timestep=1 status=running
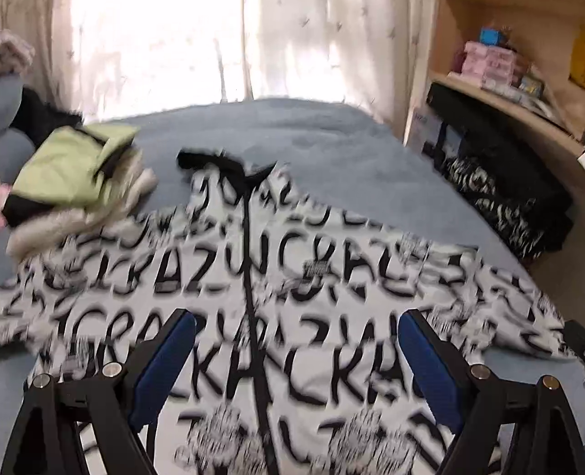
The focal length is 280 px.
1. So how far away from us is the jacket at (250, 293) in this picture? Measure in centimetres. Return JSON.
{"result_cm": 39.7}
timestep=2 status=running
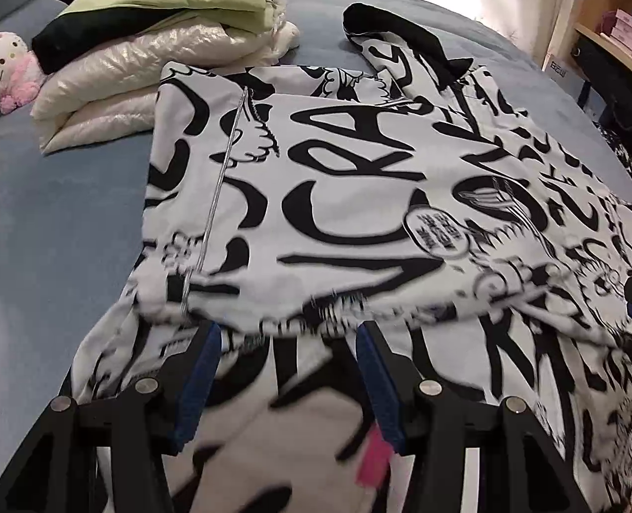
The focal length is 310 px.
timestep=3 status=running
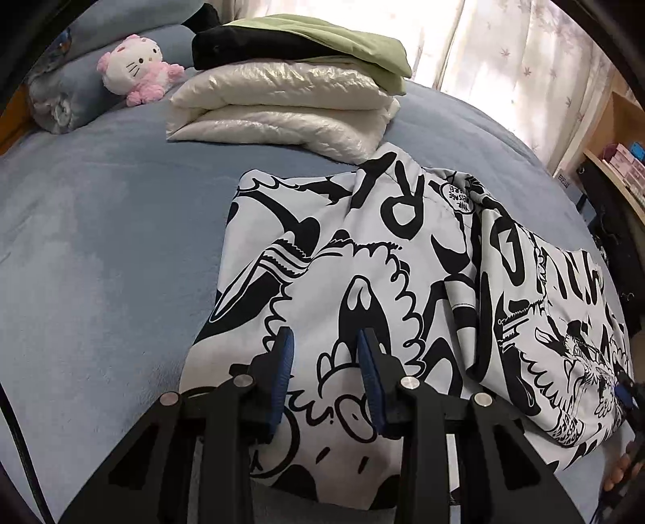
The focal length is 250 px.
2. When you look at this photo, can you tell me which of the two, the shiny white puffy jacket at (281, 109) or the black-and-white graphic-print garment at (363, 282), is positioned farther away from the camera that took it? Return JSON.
{"result": "shiny white puffy jacket"}
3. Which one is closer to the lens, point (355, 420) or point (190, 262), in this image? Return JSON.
{"result": "point (355, 420)"}
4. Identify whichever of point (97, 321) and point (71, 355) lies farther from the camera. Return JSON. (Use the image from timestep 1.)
{"result": "point (97, 321)"}
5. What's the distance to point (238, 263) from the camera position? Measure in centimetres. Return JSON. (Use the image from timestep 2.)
{"result_cm": 17.4}
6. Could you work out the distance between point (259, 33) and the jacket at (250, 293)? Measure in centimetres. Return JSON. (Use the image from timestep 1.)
{"result_cm": 115.4}
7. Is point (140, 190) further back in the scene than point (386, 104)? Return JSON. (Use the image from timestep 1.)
{"result": false}
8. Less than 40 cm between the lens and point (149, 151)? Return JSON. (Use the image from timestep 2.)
{"result": true}
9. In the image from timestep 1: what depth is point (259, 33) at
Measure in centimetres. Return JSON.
{"result_cm": 100.0}
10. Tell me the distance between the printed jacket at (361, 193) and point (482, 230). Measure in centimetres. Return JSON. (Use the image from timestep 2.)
{"result_cm": 9.6}
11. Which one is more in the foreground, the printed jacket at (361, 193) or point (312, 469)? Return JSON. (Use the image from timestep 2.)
{"result": "point (312, 469)"}
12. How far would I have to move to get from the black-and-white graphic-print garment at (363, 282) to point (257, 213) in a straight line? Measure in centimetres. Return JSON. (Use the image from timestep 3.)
{"result_cm": 8.5}
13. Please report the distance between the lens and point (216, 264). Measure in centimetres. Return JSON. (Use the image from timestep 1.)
{"result_cm": 43.4}
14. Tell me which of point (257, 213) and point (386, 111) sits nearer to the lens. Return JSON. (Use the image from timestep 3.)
{"result": "point (257, 213)"}
